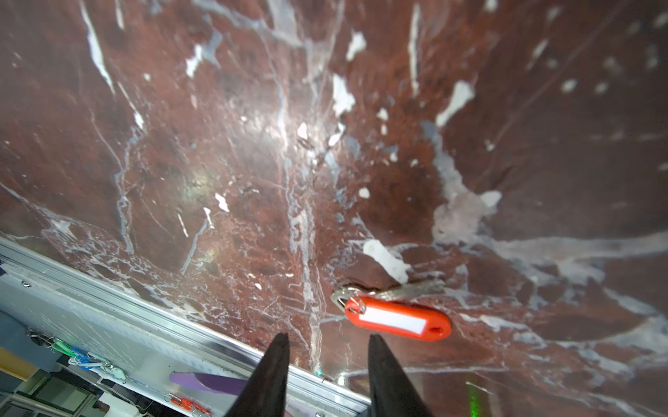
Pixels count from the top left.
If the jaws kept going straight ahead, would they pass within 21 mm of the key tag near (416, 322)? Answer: No.
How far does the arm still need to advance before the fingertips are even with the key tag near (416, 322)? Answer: Roughly 12 mm ahead of the tips.
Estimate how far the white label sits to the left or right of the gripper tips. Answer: I'd say 26 mm right.
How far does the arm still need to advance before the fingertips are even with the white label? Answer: 17 mm more.
